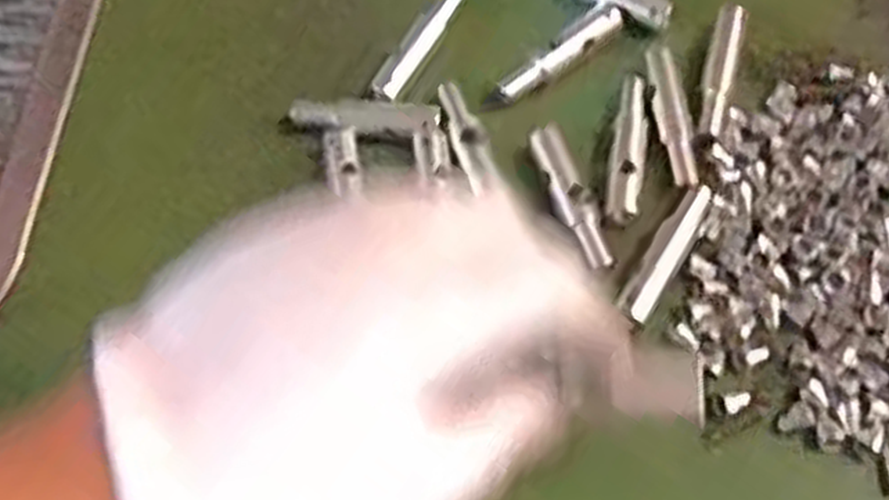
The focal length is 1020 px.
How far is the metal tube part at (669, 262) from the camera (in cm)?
31.8
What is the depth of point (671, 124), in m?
0.338
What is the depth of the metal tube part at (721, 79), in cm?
34.8
